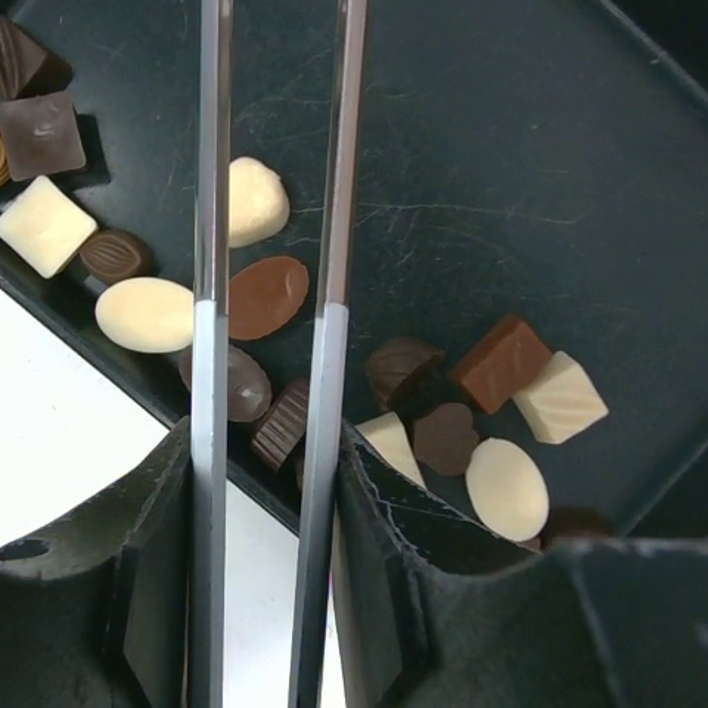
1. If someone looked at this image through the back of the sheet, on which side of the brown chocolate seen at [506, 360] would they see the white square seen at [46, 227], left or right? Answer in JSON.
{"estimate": "right"}
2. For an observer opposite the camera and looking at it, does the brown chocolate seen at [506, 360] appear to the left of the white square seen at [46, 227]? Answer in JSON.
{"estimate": "yes"}
